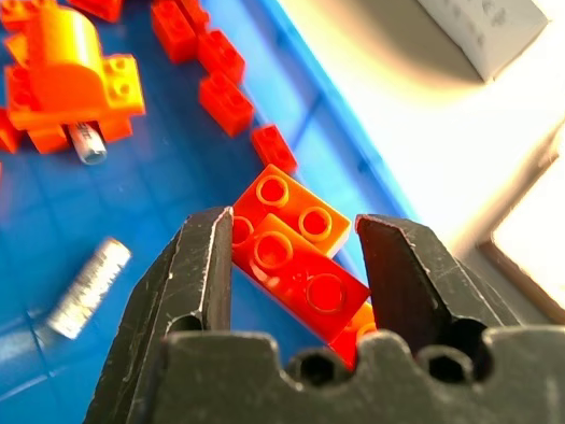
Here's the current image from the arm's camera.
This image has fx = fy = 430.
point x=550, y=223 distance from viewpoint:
0.218 m
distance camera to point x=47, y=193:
0.200 m
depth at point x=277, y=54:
0.198 m
